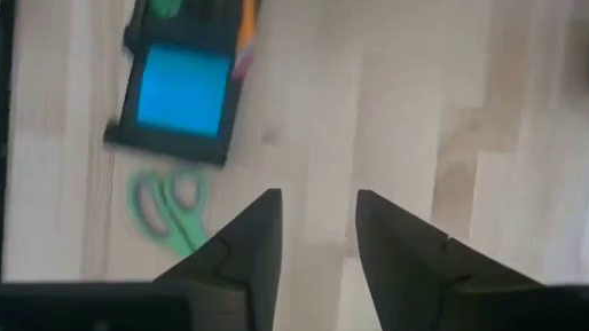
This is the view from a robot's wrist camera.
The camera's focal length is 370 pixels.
The spot at pixel (312, 283) or the spot at pixel (180, 17): which one is farther away from the camera?

the spot at pixel (312, 283)

Work out how far the spot at pixel (251, 182) is from the camera's viewpoint. A rough figure will do. Write numbers in words.

thirty-seven centimetres

I want to know how far the spot at pixel (221, 159) is from the camera. A rough figure will do. Write numbers in words.

thirty-six centimetres

Please give distance of the spot at pixel (315, 52) from the spot at pixel (251, 182). A rough figure will do. Write numbers in words.

fifteen centimetres

Range to the spot at pixel (313, 87)? A rough figure will do. Write numbers in words.

thirty-seven centimetres

What's the distance to the spot at pixel (472, 196) from the camera position? A rough figure will do. Write numbers in words.

forty centimetres

In this picture, how far from the camera is the spot at pixel (315, 52)? A rough figure will do. Write numbers in words.

thirty-seven centimetres

how far between the spot at pixel (312, 283) and the spot at pixel (221, 159)
A rough figure will do. Write numbers in words.

sixteen centimetres

